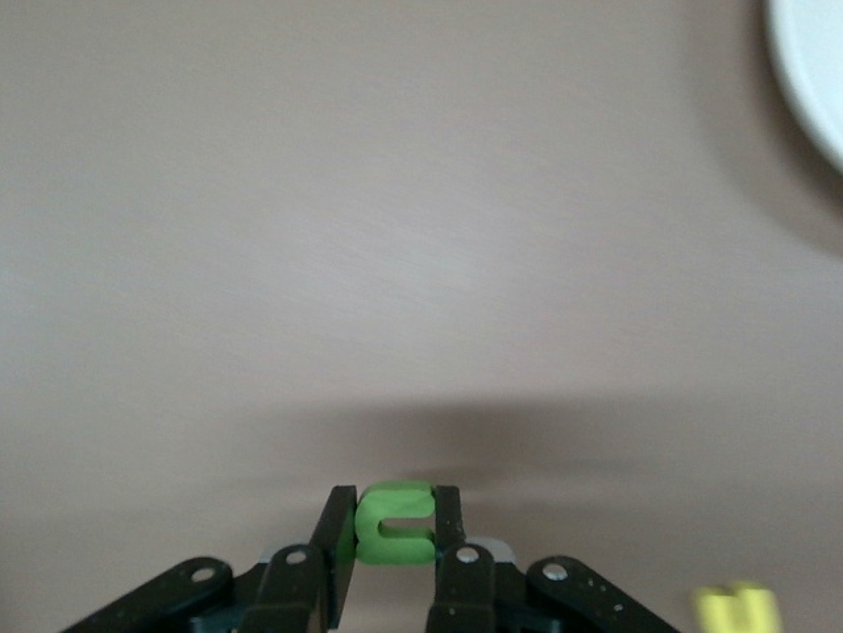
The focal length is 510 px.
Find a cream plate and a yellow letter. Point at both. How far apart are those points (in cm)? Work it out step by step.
Cream plate: pixel (812, 66), depth ≈ 20.3 cm
Yellow letter: pixel (739, 609), depth ≈ 20.6 cm
Difference in the image plane ≈ 22.1 cm
Depth difference = 20.6 - 20.3 = 0.3 cm
Total distance = √(difference in the image plane² + depth difference²) = √(22.1² + 0.3²) = 22.1 cm
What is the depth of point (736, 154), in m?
0.217
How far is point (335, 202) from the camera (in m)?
0.222
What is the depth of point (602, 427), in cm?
21.5
